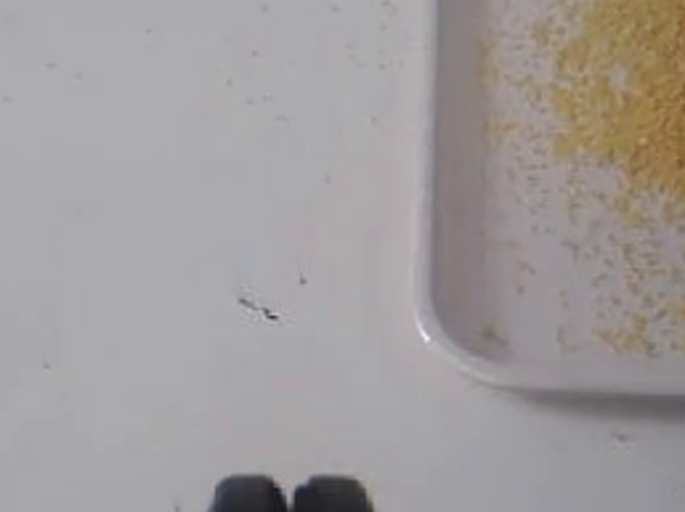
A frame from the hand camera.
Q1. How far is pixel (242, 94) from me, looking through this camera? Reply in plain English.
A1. The camera sees pixel (242, 94) at a depth of 457mm.

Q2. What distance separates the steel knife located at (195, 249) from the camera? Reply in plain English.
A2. No steel knife in view, so I can't say.

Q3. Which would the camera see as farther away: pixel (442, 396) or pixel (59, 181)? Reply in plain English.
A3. Between pixel (59, 181) and pixel (442, 396), the one that lies farther from the camera is pixel (59, 181).

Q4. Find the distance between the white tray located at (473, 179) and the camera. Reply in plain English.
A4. The white tray located at (473, 179) is at a depth of 424mm.

